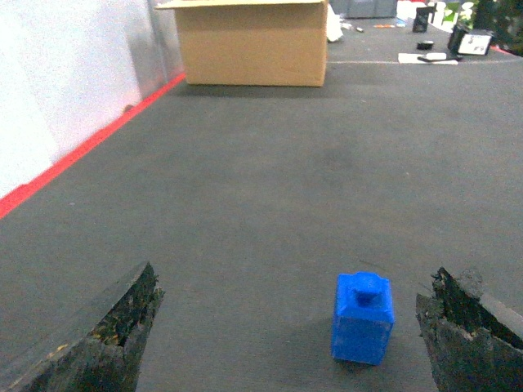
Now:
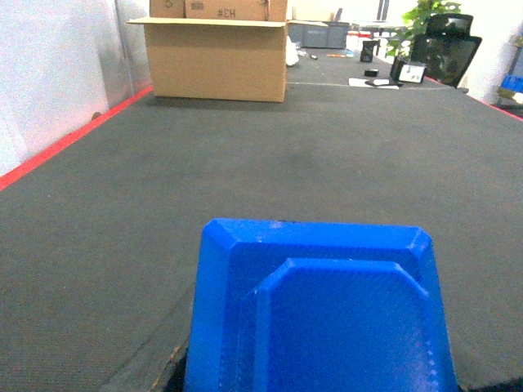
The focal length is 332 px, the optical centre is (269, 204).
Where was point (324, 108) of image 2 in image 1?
[368, 91]
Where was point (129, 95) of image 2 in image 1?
[163, 84]
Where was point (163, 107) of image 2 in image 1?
[195, 96]
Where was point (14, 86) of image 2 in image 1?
[41, 86]
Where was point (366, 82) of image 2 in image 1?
[419, 57]
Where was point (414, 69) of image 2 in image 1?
[478, 39]
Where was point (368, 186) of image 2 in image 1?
[416, 193]
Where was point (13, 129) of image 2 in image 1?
[42, 130]
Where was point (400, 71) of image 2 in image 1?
[460, 42]
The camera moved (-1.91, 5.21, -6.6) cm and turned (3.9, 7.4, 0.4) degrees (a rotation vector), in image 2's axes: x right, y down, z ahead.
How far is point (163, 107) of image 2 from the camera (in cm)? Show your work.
Same point in image 1: (195, 96)
Lens distortion: small
Corrected for the turn = (195, 96) rotated by (-3.9, -7.4, -0.4) degrees = (150, 118)
Disparity in x = 150 - 163 = -13 px
Pixels from centre = 150 - 269 = -119 px
Depth = (focal length * move right - pixels from centre * move ahead) / disparity = (332 * (-1.91) - (-119) * (-6.6)) / (-13) = (-634.12 - 785.4) / (-13) = -1419.52 / (-13) = 109.2 cm
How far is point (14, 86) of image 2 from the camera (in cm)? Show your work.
Same point in image 1: (41, 86)
Lens distortion: small
Corrected for the turn = (41, 86) rotated by (-3.9, -7.4, -0.4) degrees = (-23, 102)
Disparity in x = -23 - 14 = -37 px
Pixels from centre = -23 - 269 = -292 px
Depth = (focal length * move right - pixels from centre * move ahead) / disparity = (332 * (-1.91) - (-292) * (-6.6)) / (-37) = (-634.12 - 1927.2) / (-37) = -2561.32 / (-37) = 69.2 cm
